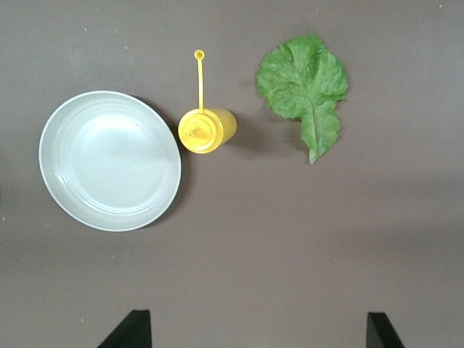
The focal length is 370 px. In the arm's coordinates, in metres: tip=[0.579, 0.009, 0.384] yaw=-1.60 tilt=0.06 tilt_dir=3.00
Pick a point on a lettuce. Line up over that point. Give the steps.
Lettuce: at (303, 87)
Where the gripper would land: (278, 181)
Gap right in the image ≈ 0.037 m
Gap up in the image ≈ 0.132 m
Image right, in the arm's axes = (cos(yaw), sin(yaw)) = (cos(-1.60), sin(-1.60)) = (-0.029, -1.000)
Image up, in the arm's axes = (-sin(yaw), cos(yaw)) = (1.000, -0.029)
Move = gap right × image right + gap up × image up = 0.037 × (-0.029, -1.000) + 0.132 × (1.000, -0.029) = (0.131, -0.041) m
New position = tip + move = (0.579, 0.009) + (0.131, -0.041) = (0.710, -0.032) m
Length of the move = √(0.131² + (-0.041)²) = 0.137 m
Lined up before moving (within 0.02 m)? 0.137 ≥ 0.02, so no
